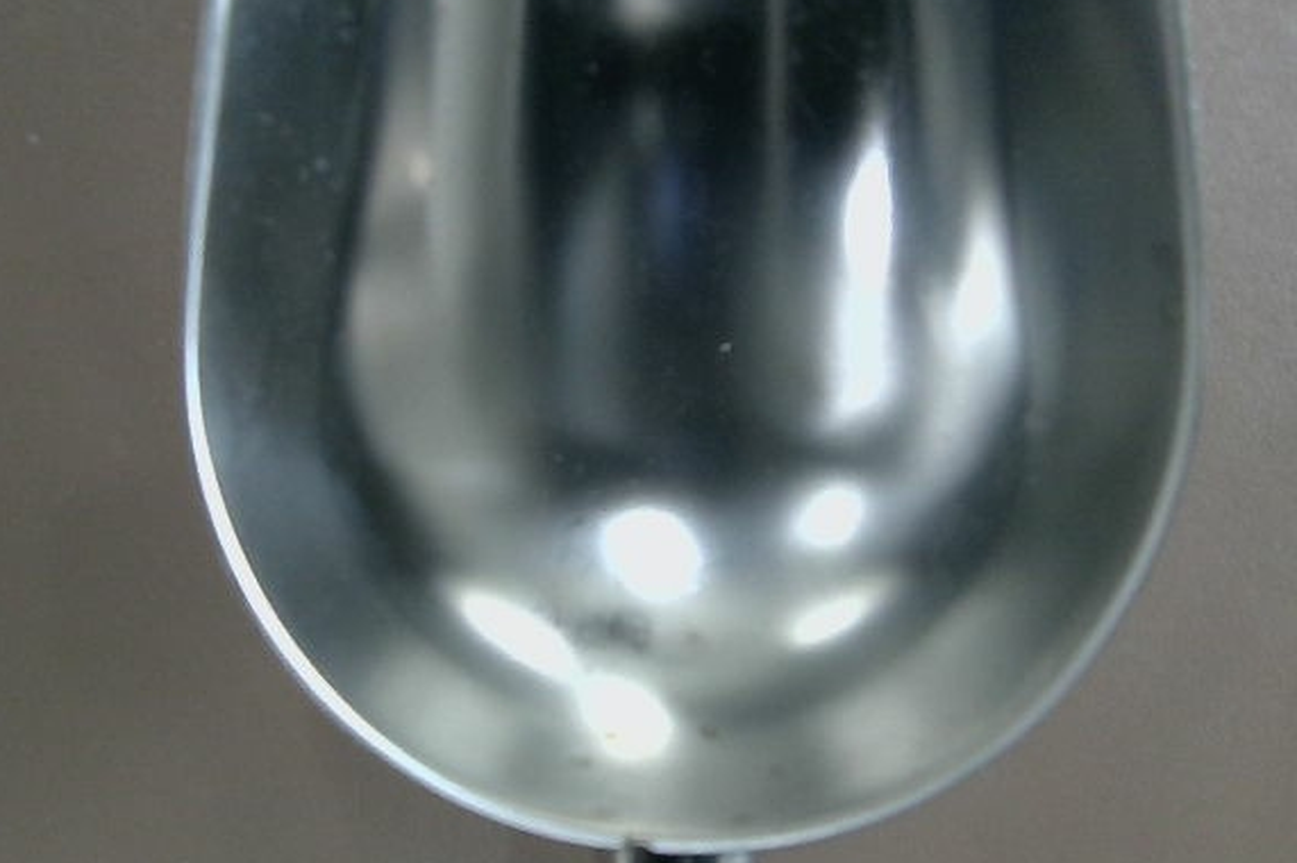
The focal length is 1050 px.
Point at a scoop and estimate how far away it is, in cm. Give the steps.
Pixel: (693, 303)
Opposite edges: (201, 472), (1177, 472)
Size in the image = 1177 - 201 = 976 px
Physical size: about 11.9 cm
Depth = focal length * physical size / size in the image = 1050 * 11.9 / 976 = 12.8 cm
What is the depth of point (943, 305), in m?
0.139
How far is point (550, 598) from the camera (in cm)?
13.1
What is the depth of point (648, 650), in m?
0.128
